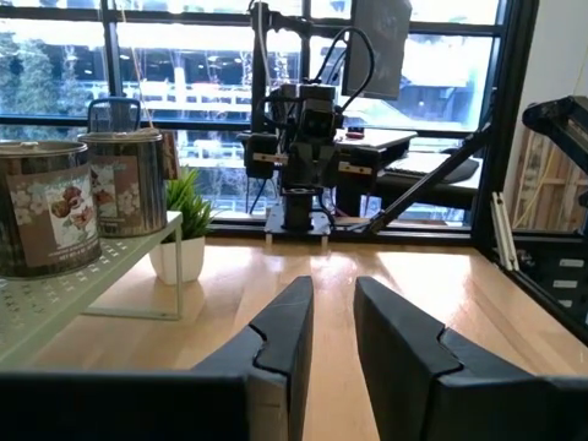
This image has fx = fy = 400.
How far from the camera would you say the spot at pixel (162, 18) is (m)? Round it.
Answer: 3.21 m
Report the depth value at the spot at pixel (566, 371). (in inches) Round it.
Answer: 16 in
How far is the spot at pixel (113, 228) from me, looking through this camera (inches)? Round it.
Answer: 14 in
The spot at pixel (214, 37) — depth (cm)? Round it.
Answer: 323 cm
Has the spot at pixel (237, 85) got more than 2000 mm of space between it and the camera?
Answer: yes
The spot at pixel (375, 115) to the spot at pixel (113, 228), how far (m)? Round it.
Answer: 3.22 m
